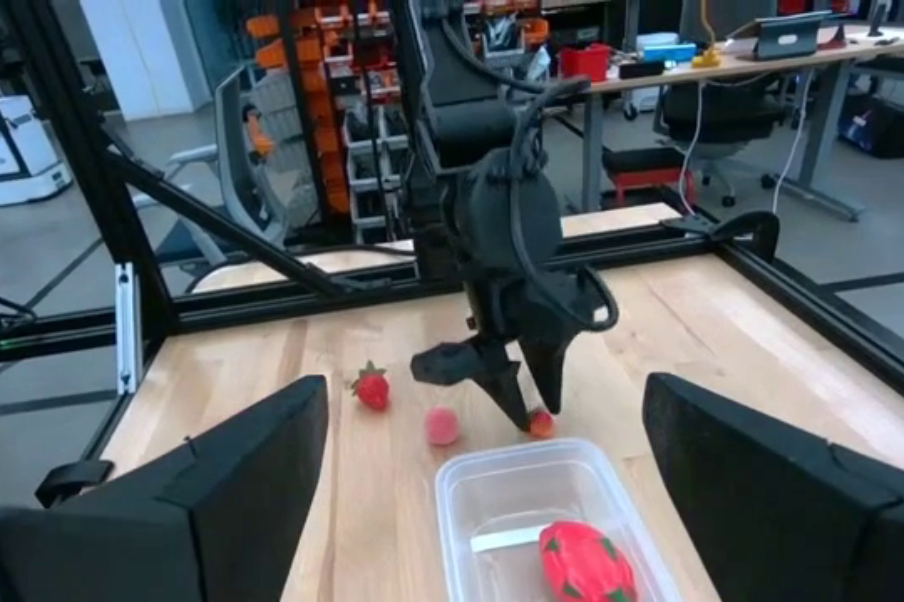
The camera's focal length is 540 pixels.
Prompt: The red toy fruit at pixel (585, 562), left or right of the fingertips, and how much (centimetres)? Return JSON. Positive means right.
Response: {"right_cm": 7.8}

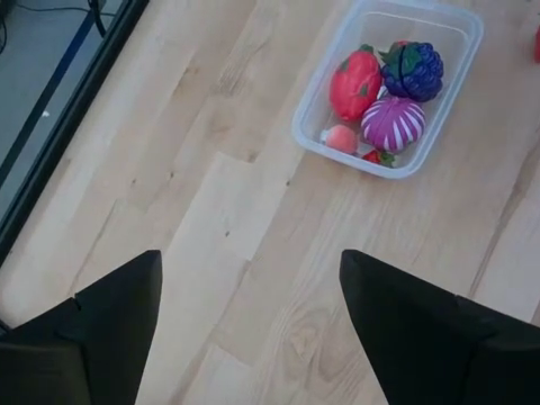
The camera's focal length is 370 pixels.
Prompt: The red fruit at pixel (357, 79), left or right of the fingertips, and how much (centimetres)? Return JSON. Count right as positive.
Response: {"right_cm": 11.7}

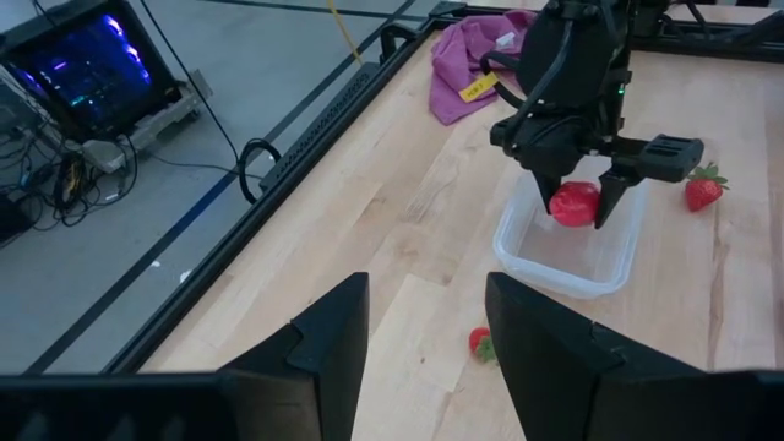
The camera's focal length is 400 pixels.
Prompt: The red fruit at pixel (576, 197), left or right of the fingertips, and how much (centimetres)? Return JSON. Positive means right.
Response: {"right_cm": 16.3}

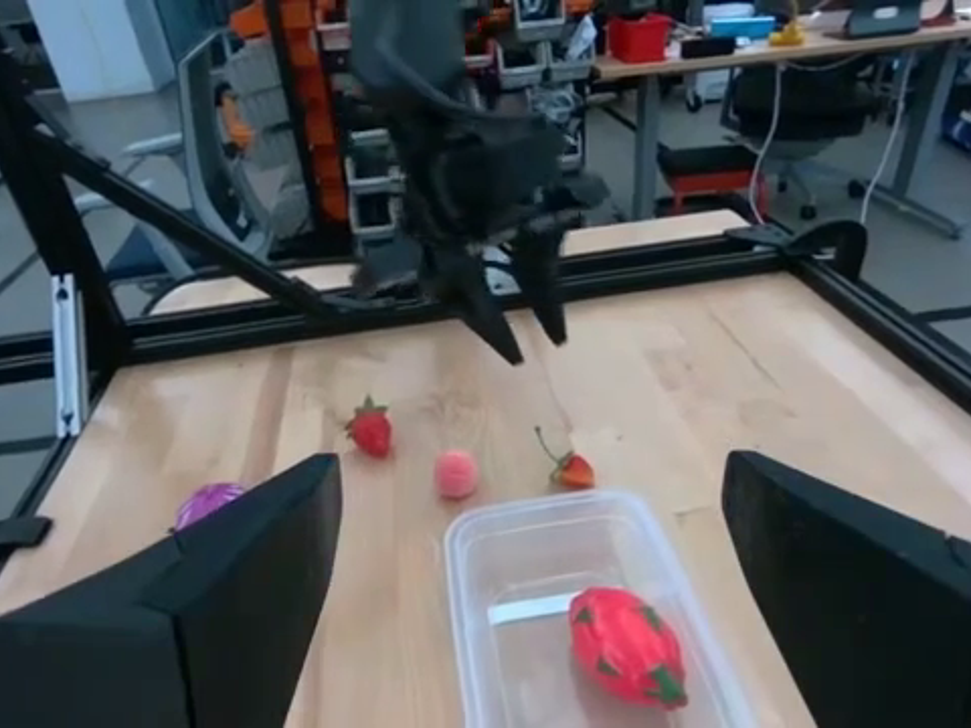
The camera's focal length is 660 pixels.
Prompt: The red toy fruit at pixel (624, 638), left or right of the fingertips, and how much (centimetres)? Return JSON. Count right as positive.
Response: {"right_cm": 6.5}

